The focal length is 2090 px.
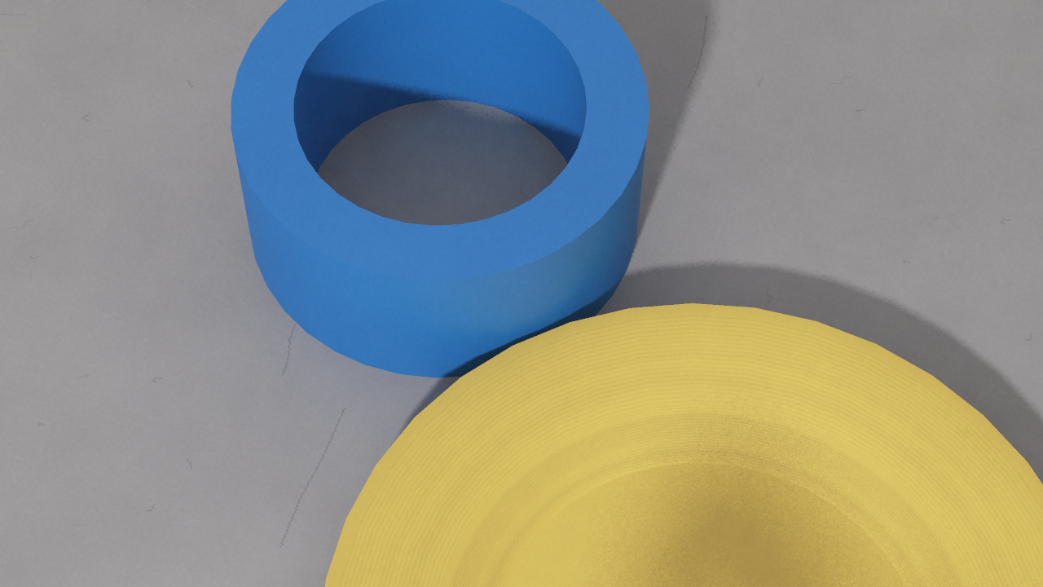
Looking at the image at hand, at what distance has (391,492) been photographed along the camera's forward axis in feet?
1.702

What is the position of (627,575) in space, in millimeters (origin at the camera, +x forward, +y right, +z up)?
(520, 26, -70)

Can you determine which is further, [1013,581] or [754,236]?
[754,236]

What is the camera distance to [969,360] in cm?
55.8

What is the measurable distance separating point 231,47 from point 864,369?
210mm

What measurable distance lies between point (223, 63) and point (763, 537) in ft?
0.698

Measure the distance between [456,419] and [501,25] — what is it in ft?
0.368

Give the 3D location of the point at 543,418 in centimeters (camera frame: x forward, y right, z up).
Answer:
(53.4, 0.6, -3.2)

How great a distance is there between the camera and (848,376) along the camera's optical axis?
53.9 centimetres

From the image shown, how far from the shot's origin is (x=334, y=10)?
558 mm

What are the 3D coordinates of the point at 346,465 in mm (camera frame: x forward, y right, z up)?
(540, -45, -44)

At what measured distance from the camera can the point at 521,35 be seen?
56.8 cm

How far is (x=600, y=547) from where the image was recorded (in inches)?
20.61

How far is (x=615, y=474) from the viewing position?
534 mm

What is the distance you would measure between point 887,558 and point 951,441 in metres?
0.034

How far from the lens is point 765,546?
524 mm

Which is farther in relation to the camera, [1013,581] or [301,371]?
[301,371]

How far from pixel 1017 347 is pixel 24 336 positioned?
0.266m

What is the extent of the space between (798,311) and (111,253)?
18.8cm

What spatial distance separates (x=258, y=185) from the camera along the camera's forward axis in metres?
0.528

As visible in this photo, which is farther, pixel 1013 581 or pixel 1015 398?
pixel 1015 398
